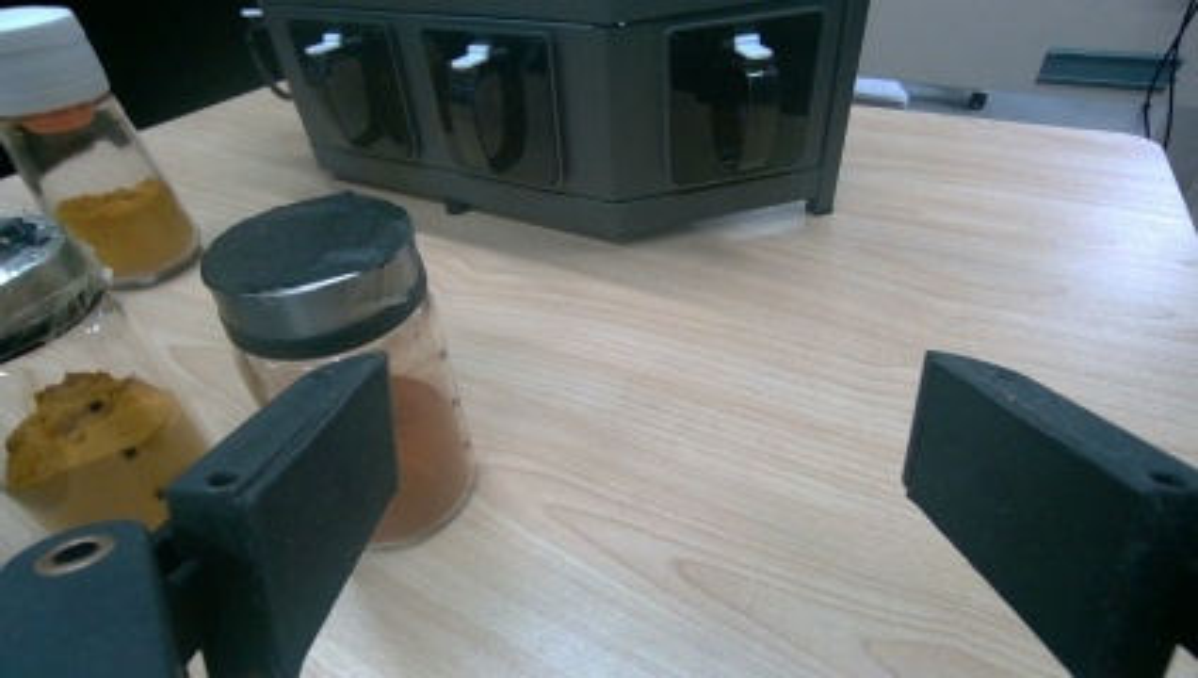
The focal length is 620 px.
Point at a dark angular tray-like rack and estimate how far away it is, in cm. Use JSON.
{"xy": [566, 100], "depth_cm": 31.8}
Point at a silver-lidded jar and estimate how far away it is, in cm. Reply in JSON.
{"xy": [63, 411], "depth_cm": 18.1}
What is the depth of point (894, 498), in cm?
22.0
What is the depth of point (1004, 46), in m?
1.348
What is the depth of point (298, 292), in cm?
15.2
